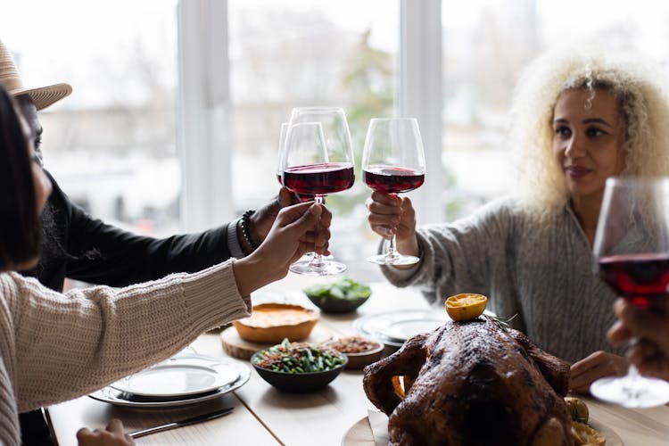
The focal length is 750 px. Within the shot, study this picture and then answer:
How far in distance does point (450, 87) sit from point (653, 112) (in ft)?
4.97

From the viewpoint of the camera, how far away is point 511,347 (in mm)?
1217

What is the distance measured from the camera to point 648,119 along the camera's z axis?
7.26 ft

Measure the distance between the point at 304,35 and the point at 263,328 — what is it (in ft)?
6.05

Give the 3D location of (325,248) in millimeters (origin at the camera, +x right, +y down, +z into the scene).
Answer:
(-20, 54, 1584)

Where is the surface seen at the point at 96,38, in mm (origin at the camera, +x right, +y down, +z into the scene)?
(-969, -751, 3045)

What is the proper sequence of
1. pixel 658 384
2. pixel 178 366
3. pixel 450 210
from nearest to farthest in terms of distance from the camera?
pixel 658 384 < pixel 178 366 < pixel 450 210

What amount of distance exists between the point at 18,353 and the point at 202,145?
6.44 ft

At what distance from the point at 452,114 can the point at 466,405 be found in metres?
2.68

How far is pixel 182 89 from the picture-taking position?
3.15 meters

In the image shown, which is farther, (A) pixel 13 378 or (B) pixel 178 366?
(B) pixel 178 366

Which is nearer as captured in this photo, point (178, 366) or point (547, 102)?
point (178, 366)

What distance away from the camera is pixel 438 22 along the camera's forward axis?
3488 millimetres

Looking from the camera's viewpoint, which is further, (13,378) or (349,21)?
(349,21)

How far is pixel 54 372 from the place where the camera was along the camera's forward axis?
136cm

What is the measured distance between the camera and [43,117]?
3.01 metres

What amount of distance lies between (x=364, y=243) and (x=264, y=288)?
3.10 feet

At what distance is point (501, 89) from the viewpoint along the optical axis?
368cm

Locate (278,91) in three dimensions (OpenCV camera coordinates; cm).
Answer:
(-25, -59, 335)

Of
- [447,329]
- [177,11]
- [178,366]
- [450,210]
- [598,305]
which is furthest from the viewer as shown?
[450,210]

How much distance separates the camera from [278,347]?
173 centimetres

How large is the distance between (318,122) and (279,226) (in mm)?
220

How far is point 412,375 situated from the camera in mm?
1355
